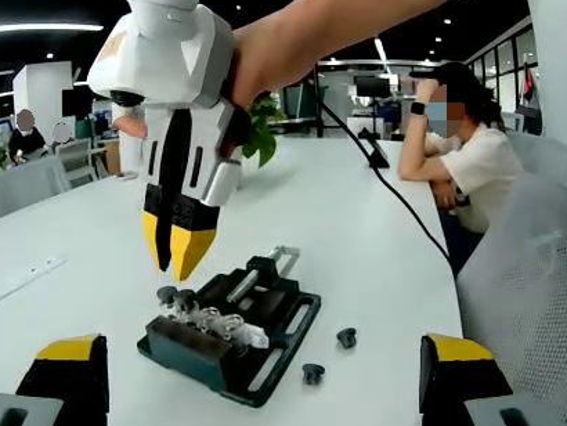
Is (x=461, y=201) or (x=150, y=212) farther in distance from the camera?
(x=461, y=201)

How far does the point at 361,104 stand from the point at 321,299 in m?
5.319

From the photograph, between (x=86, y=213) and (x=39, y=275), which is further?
(x=86, y=213)

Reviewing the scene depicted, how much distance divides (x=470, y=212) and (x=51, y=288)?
3.517ft

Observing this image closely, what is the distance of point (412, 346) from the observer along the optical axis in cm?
23.7

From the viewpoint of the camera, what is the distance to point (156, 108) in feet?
0.633

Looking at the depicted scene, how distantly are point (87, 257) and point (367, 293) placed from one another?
0.438 m

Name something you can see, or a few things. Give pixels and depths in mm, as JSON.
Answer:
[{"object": "small dark vise", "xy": [273, 365], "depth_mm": 226}]

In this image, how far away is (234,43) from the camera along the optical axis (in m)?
0.175

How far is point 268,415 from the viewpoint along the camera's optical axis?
18.1cm

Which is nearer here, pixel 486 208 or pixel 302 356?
pixel 302 356

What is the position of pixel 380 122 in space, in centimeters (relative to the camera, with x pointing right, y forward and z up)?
(171.2, 475.7, 156.6)

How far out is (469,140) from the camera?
0.724 metres

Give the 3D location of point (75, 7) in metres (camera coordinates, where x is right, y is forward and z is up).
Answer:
(-2.696, 2.448, 2.808)

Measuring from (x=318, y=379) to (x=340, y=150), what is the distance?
127.1cm

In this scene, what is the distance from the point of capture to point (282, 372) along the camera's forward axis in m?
0.220

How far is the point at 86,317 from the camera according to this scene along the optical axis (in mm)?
275

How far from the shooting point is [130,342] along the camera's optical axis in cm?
24.8
